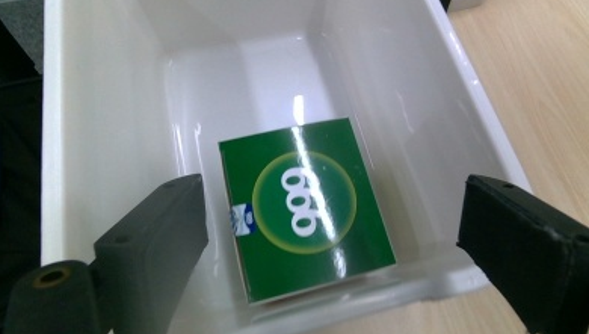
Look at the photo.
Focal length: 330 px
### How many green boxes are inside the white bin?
There is one green box in the bin.

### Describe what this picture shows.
A green box with white digits on it sits inside a white plastic bin, with the dark fingers of a gripper on either side.

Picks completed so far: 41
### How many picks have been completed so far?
41 picks

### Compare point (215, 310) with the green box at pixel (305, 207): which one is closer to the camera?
green box at pixel (305, 207)

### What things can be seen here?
A green box, a white bin, two black gripper fingers and a light wooden surface.

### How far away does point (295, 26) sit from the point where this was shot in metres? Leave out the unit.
0.29

